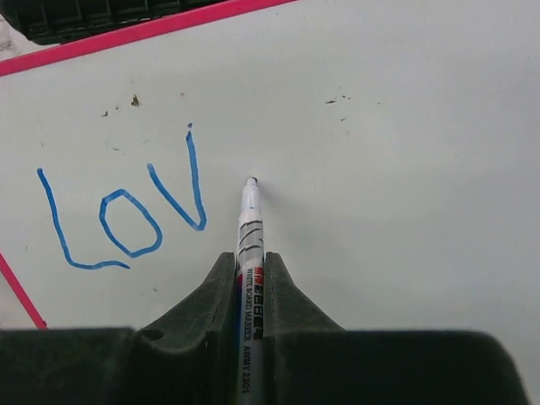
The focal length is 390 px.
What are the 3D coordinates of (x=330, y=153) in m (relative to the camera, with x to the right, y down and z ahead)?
(0.027, -0.022, 0.175)

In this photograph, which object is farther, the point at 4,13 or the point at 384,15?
the point at 4,13

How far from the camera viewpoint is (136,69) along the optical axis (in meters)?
0.165

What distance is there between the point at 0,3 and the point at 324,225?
30.5 centimetres

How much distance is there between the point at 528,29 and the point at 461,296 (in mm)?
130

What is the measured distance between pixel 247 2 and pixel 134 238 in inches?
4.91

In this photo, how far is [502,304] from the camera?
20.6 centimetres

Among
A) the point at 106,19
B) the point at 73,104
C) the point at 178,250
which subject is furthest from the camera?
the point at 106,19

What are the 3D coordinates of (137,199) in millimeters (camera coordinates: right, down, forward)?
(-66, -2, 190)

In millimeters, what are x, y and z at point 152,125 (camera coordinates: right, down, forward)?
(-53, -35, 174)

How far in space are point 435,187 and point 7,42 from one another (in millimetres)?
521

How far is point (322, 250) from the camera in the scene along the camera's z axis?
19.6cm

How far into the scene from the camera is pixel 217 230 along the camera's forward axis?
0.638ft

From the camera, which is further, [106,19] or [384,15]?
[106,19]

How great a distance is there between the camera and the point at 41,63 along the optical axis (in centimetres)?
16.7

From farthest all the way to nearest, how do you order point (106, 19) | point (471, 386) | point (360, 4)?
point (106, 19) → point (360, 4) → point (471, 386)

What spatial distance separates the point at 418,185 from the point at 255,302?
0.109 m

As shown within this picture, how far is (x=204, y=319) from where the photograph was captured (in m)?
0.085

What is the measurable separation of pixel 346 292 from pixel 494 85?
12.0 cm

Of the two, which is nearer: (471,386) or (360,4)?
(471,386)

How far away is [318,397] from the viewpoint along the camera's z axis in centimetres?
3.1

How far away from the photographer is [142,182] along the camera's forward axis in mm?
186

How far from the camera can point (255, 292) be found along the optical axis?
113 mm
